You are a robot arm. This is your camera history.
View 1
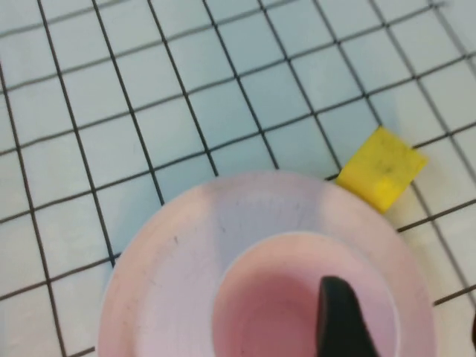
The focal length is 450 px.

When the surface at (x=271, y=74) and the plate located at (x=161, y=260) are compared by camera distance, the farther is the surface at (x=271, y=74).
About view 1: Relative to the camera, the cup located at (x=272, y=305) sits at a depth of 10.5 inches.
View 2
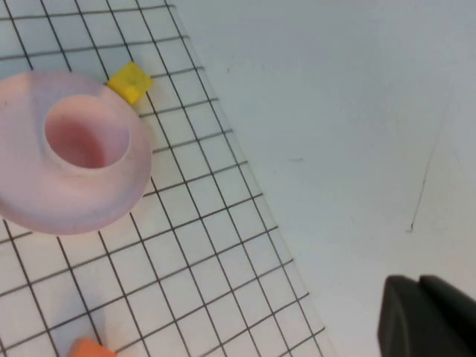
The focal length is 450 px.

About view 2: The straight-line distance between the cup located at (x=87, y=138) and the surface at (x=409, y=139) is 15.0 inches.
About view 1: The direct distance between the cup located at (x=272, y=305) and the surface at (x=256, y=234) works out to 1.7 inches.
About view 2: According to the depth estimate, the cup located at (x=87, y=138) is 18.9 inches from the camera.
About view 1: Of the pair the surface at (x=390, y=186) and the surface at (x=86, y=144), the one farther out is the surface at (x=86, y=144).
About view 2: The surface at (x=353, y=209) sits 22.1 inches from the camera.
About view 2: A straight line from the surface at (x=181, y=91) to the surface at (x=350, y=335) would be 14.4 inches long.
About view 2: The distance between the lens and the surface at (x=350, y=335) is 21.9 inches.
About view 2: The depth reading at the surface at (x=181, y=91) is 22.0 inches.
